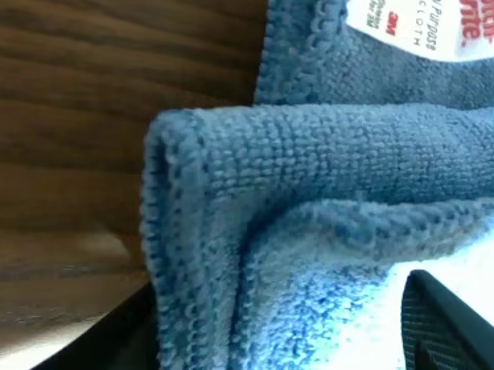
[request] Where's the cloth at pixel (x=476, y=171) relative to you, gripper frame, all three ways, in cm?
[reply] right by 4.3 cm; up by 2.3 cm; forward by 1.3 cm
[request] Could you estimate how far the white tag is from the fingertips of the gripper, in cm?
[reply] 8.1 cm
